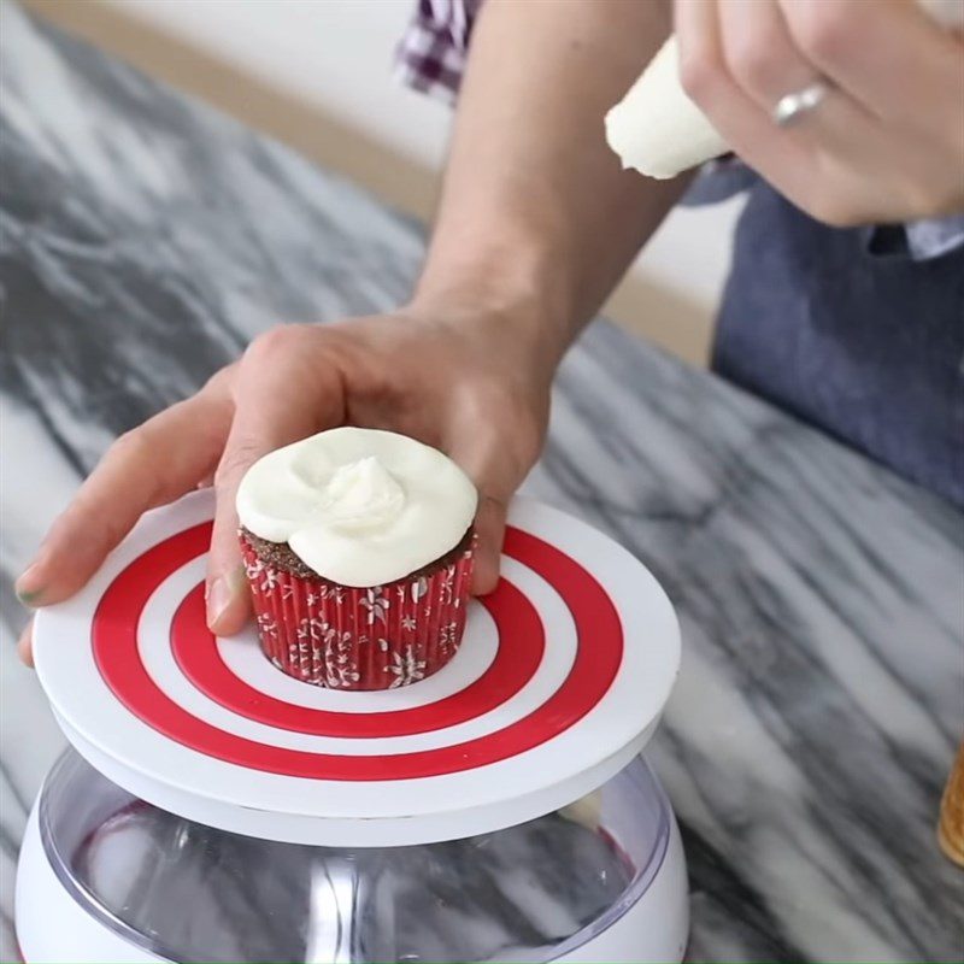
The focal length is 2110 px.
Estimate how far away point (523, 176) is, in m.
0.859
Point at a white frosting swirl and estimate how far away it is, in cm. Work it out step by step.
Pixel: (358, 503)
Edge pixels: (237, 495), (474, 512)
Apparent size = sqrt((474 - 237)**2 + (512 - 495)**2) = 238 px
Actual size ~ 6.8 cm
Depth = focal length * actual size / apparent size = 2110 * 6.8 / 238 = 60.3 cm
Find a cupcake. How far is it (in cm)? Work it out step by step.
Pixel: (358, 558)
Edge pixels: (341, 428), (375, 688)
Apparent size = sqrt((375 - 341)**2 + (688 - 428)**2) = 262 px
Actual size ~ 7.5 cm
Depth = focal length * actual size / apparent size = 2110 * 7.5 / 262 = 60.4 cm
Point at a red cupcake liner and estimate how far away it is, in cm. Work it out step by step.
Pixel: (359, 624)
Edge pixels: (258, 622), (463, 627)
Apparent size = sqrt((463 - 258)**2 + (627 - 622)**2) = 205 px
Actual size ~ 5.9 cm
Depth = focal length * actual size / apparent size = 2110 * 5.9 / 205 = 60.7 cm
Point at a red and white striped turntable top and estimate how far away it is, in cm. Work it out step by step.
Pixel: (363, 747)
Edge pixels: (50, 699), (671, 685)
Apparent size = sqrt((671 - 50)**2 + (699 - 685)**2) = 621 px
Actual size ~ 17.5 cm
Depth = focal length * actual size / apparent size = 2110 * 17.5 / 621 = 59.5 cm
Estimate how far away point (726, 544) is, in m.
0.873
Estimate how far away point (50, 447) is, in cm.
86.5
